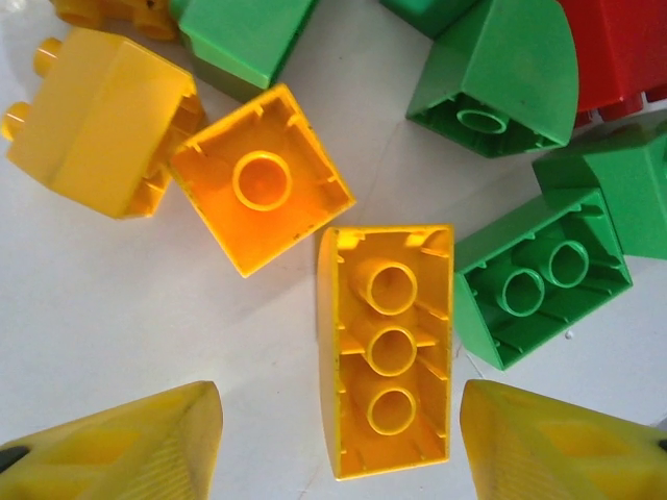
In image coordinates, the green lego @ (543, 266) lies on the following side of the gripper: right.
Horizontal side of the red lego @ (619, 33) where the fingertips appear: left
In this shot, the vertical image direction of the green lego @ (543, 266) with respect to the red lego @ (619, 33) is down.
